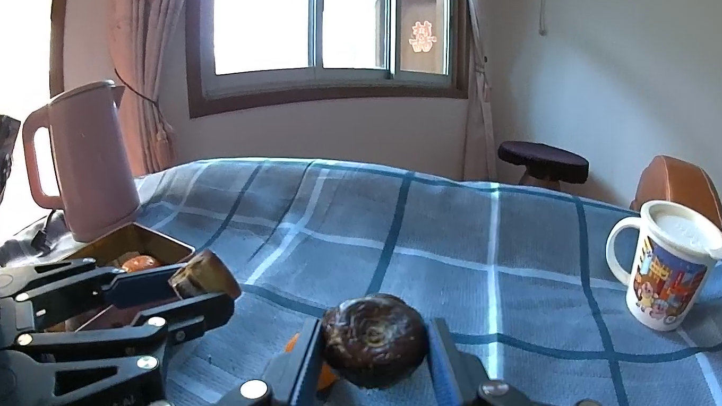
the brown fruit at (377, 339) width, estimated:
3.6 centimetres
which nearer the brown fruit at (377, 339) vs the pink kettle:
the brown fruit
